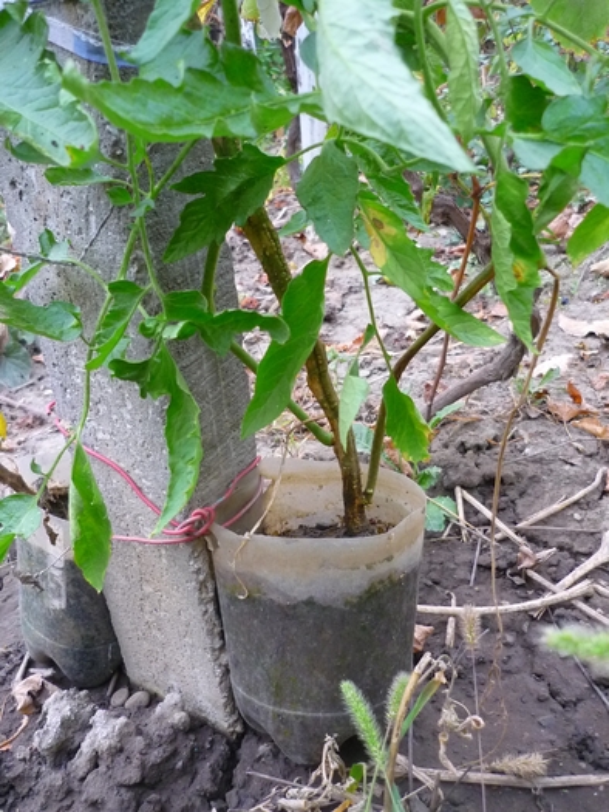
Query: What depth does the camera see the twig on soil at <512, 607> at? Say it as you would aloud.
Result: Ninety-five centimetres.
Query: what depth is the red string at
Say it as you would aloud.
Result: Eighty-one centimetres.
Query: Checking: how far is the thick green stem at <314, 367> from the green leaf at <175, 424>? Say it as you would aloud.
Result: Fifteen centimetres.
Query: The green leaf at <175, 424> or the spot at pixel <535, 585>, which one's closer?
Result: The green leaf at <175, 424>.
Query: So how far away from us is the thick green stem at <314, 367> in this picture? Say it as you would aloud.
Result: Seventy-eight centimetres.
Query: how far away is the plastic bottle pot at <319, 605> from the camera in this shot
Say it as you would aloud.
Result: Seventy-nine centimetres.
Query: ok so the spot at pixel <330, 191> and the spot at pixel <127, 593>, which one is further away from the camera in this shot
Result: The spot at pixel <127, 593>.
